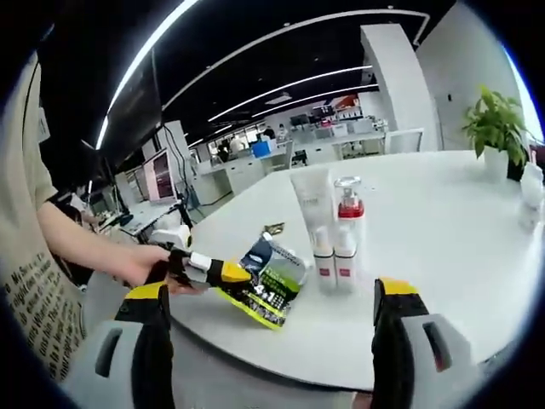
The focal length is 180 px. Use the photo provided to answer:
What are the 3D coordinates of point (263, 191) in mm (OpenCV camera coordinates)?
(-38, -71, 958)

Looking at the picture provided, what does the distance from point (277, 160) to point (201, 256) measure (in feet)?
9.876

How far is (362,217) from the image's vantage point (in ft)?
0.743

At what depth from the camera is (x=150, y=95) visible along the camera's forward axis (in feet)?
1.479

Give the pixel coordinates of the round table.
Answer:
(443, 230)

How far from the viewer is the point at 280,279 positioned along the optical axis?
0.285m

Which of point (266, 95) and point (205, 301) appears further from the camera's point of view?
point (266, 95)

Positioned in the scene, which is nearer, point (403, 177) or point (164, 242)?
point (164, 242)

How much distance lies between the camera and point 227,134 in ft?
16.820

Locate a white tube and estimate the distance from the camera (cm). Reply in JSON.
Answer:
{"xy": [310, 198], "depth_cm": 26.2}

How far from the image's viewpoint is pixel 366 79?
3957 millimetres

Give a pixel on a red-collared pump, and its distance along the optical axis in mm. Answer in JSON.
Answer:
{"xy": [350, 208], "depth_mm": 233}

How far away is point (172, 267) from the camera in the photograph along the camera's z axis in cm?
23.7

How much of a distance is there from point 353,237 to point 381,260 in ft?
0.429

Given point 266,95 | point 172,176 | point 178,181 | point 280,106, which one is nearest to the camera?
point 172,176

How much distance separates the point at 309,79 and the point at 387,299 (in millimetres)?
5210

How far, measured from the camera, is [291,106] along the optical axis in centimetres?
504.8

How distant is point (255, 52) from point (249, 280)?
352.9 cm

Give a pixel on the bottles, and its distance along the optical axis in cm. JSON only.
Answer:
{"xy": [338, 256], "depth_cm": 22.0}

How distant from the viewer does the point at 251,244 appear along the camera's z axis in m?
0.487

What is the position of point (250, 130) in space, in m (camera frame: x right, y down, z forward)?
(-0.622, -2.309, 5.270)
